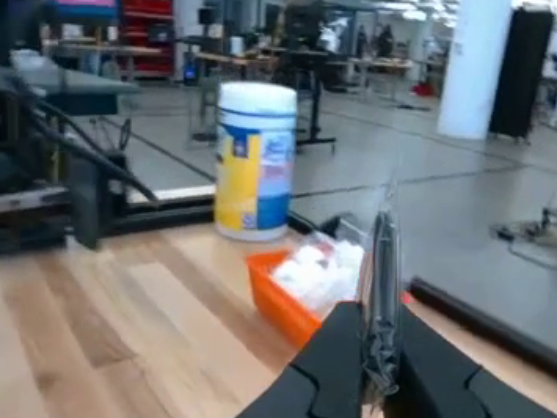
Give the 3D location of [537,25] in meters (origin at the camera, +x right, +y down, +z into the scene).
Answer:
(2.882, -2.037, 5.551)

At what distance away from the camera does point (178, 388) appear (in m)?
0.426

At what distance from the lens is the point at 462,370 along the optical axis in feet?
0.230

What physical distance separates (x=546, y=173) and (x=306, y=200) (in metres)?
2.850

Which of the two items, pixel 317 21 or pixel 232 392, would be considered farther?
pixel 317 21

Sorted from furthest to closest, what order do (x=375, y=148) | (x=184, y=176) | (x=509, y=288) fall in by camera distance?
(x=375, y=148)
(x=184, y=176)
(x=509, y=288)

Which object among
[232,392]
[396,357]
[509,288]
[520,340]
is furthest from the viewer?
[509,288]

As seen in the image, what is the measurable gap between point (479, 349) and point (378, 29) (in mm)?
5969

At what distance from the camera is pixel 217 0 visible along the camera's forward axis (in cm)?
567.2

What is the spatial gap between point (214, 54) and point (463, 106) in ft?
9.414

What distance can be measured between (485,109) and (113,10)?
5.620 m

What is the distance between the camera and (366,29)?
595.1 centimetres

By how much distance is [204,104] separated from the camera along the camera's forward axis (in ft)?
19.146

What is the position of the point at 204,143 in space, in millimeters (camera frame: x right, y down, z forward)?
(-705, -626, 5095)

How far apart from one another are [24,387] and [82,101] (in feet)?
2.961

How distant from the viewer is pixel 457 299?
57.4 centimetres

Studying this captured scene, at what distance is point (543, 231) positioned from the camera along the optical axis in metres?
3.426

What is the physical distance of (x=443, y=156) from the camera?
215.25 inches

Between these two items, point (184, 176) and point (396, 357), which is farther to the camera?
point (184, 176)

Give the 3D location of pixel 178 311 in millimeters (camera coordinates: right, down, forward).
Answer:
(-105, 109, 544)

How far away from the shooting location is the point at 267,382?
0.437 metres

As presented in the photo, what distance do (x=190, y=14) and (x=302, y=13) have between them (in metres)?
1.419

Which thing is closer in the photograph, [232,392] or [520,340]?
[232,392]
